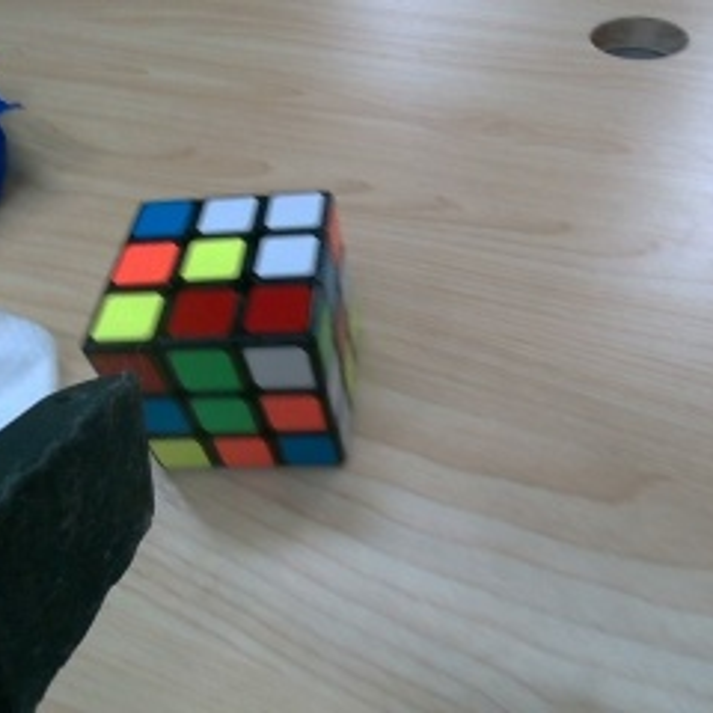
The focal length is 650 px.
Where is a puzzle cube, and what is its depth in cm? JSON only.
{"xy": [221, 319], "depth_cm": 15.6}
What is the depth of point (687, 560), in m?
0.163
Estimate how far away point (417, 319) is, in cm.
22.3
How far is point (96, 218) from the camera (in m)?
0.274
